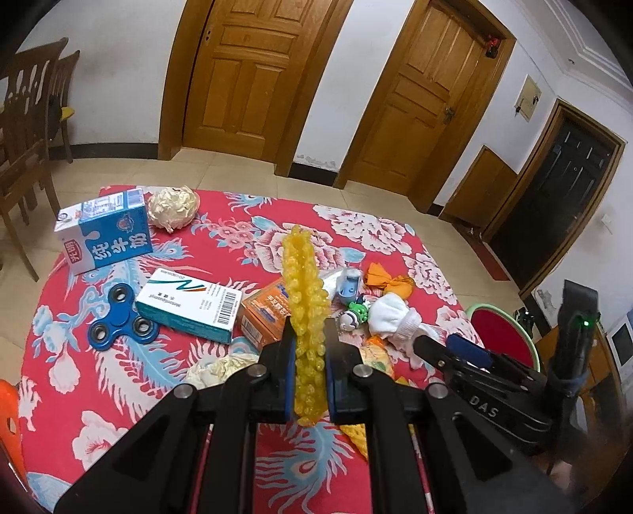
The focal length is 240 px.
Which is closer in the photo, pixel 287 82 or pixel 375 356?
pixel 375 356

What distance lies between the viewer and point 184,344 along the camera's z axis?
0.18 metres

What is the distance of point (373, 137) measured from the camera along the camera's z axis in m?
1.75

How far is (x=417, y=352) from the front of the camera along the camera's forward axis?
0.605ft

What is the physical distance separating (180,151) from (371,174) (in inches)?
63.27

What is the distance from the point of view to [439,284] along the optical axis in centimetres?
36.4

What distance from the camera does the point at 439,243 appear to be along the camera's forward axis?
1775 millimetres

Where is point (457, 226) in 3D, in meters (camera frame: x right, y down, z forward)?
(1.510, -0.371, 2.212)

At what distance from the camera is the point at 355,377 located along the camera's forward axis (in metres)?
0.07

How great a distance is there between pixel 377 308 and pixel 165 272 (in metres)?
0.21

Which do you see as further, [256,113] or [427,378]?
[256,113]

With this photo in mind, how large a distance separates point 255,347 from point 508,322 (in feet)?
1.77

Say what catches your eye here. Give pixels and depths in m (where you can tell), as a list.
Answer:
- orange box (263,316): 0.175 m
- table (71,380)
- crumpled paper ball (174,206): 0.236 m
- yellow foam net (306,301)

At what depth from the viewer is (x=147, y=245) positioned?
22.0 cm

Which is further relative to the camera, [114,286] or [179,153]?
[179,153]

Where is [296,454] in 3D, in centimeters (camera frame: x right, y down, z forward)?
(-1.3, 14.8, 14.3)

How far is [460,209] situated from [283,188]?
1779 mm

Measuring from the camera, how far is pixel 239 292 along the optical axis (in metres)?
0.21
